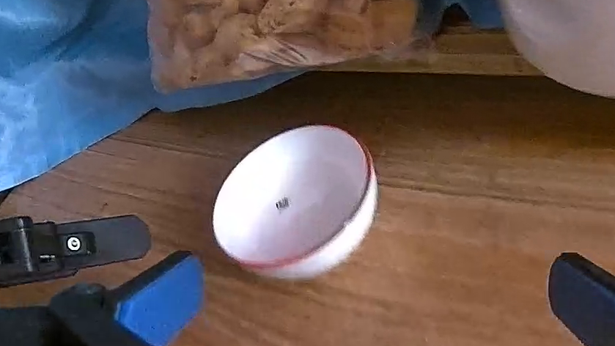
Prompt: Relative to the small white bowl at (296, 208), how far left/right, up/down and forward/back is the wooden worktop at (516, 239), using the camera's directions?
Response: 10.9 cm right / 0.6 cm down / 5.7 cm back

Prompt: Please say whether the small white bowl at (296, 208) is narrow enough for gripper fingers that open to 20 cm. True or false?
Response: true

